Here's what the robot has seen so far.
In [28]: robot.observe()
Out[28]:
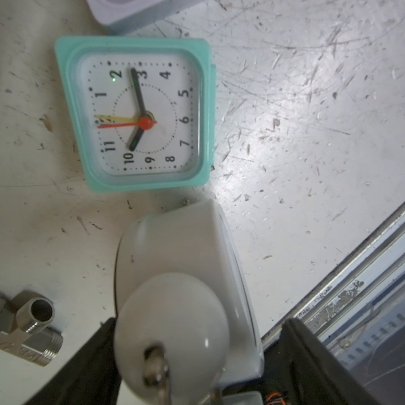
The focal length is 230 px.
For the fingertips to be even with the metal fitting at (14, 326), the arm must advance 0.032 m.
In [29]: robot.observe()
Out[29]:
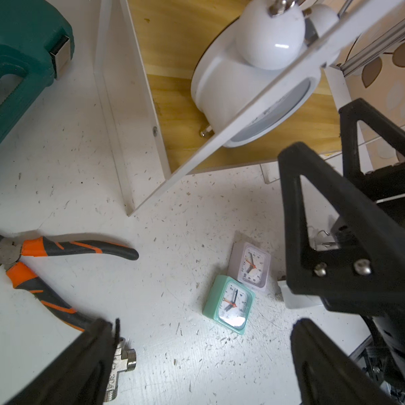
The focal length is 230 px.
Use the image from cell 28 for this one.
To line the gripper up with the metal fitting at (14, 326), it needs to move 0.120 m to the left.
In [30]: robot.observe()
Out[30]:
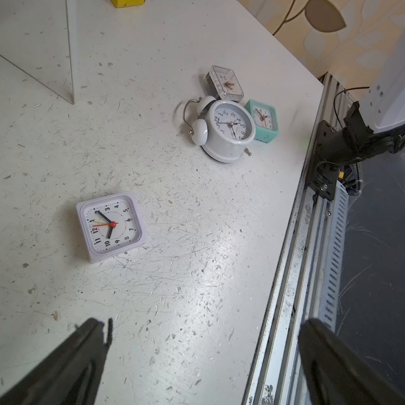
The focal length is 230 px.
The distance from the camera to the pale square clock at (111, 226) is 0.240 m.
